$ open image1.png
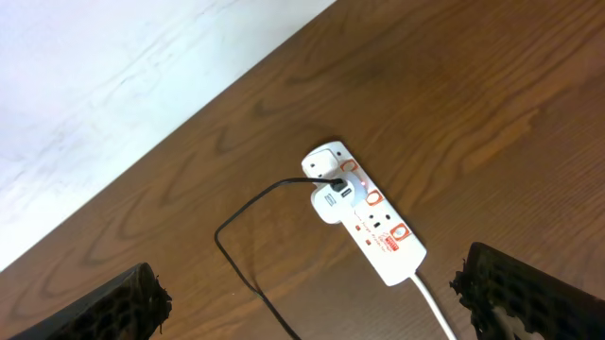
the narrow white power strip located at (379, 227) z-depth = 39.9 cm
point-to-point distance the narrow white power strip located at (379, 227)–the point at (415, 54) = 27.3 cm
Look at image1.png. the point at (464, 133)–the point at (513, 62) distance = 12.4 cm
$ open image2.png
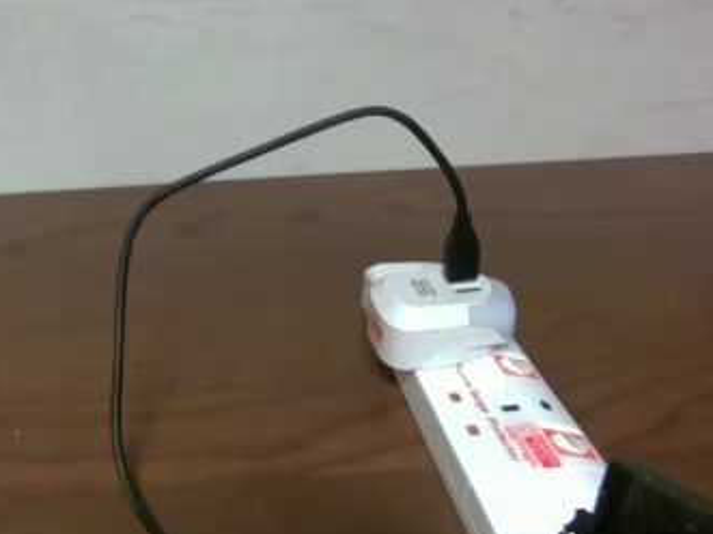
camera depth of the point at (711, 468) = 35.7 cm
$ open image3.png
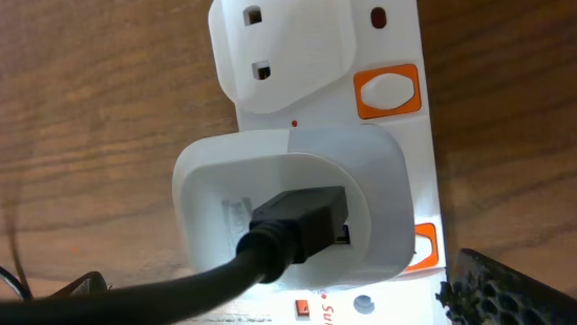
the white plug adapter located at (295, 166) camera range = 8.9 cm
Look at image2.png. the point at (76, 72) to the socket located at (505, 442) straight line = 43.4 cm
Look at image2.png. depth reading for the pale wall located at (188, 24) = 54.6 cm
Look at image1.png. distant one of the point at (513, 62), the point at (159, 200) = The point at (159, 200)
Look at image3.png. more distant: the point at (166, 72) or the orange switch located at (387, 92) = The point at (166, 72)
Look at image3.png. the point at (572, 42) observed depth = 12.4 cm
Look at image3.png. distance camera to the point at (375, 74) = 11.1 cm
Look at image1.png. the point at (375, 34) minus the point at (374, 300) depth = 9.7 cm
